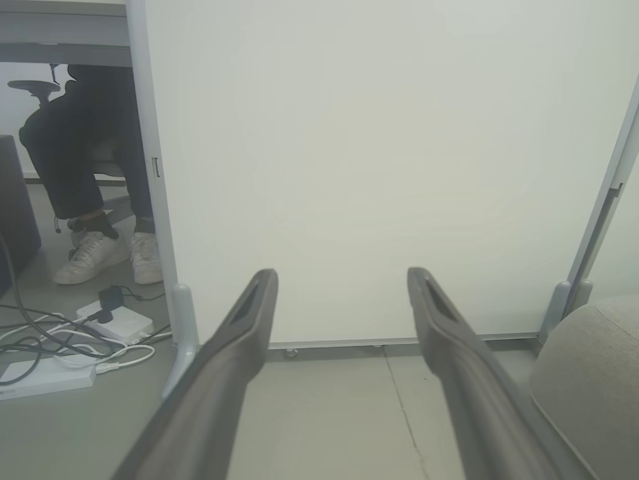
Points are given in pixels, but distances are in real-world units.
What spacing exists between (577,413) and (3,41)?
1.258 m

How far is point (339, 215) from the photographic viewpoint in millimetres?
687

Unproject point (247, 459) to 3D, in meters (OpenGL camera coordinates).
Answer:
(-0.138, -0.418, -0.609)

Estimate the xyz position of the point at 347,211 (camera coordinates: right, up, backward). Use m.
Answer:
(0.061, 0.059, -0.684)

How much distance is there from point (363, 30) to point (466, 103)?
23.7cm

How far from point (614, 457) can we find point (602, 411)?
6.3cm

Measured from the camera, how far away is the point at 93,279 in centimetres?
124.3

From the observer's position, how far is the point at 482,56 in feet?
1.923

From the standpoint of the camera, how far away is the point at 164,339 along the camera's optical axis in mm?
936

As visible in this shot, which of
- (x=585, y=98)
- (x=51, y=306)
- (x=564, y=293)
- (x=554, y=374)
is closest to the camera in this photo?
(x=554, y=374)

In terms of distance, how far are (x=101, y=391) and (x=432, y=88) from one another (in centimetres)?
96.3

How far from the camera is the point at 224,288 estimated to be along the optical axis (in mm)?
734

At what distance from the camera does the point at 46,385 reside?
74.7 cm

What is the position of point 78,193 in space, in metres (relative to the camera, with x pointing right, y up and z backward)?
(-0.823, 0.160, -1.172)

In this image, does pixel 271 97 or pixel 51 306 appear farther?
pixel 51 306

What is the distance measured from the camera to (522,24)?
56.7cm

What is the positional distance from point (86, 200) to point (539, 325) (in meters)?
1.531

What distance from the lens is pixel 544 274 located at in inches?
31.16

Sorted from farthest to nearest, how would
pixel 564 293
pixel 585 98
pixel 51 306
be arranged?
pixel 51 306, pixel 564 293, pixel 585 98

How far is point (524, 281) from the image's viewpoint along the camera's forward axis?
794 millimetres

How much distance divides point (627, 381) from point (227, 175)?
736 mm

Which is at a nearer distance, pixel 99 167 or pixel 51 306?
pixel 51 306

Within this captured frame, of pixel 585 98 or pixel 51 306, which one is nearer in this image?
pixel 585 98
